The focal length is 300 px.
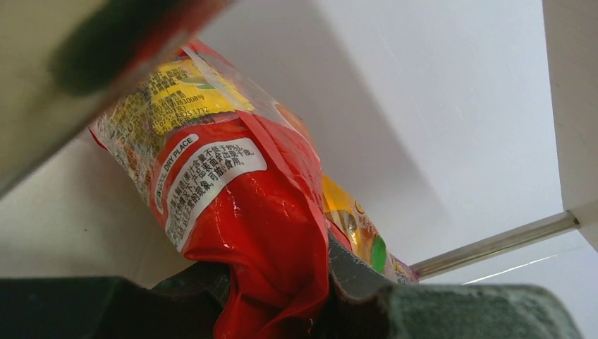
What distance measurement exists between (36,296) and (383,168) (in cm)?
48.7

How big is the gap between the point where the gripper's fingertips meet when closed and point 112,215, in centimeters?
9.3

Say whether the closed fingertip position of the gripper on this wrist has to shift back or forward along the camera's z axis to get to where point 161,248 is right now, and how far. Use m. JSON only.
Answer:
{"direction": "forward", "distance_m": 0.024}

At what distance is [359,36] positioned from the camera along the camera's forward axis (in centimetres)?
34.5

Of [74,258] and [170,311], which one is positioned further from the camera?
[74,258]

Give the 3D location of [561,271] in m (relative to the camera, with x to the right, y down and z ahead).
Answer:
(0.568, 0.217, 0.659)

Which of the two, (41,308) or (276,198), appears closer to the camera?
(41,308)

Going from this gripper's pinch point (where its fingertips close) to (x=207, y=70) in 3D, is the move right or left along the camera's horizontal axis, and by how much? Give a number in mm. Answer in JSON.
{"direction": "left", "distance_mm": 26}

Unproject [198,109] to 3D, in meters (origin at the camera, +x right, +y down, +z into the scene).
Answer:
(-0.032, -0.019, 0.092)

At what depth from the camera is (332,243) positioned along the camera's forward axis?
10.3cm

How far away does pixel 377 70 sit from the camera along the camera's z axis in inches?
14.75

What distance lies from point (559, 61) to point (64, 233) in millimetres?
357

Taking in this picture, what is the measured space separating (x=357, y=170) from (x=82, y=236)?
0.400 metres

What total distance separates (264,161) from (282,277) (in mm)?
31

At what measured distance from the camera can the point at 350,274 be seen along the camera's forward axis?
0.078 m

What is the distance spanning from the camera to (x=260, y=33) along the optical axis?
0.332 metres

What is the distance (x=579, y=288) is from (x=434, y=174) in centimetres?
44.5

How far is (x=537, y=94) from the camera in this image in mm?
400

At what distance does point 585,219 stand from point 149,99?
1.506ft

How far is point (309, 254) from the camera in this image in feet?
0.254

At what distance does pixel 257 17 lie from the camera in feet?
1.052

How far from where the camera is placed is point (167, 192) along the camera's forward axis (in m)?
0.089

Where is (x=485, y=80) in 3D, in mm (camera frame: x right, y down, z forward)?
(231, -116, 381)

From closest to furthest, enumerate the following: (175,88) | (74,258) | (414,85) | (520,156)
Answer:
(175,88), (74,258), (414,85), (520,156)

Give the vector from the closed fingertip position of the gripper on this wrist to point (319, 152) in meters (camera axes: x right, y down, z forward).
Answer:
(0.032, -0.055, 0.306)

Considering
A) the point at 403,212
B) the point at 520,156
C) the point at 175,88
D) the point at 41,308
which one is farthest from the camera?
the point at 403,212

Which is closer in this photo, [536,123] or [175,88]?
[175,88]
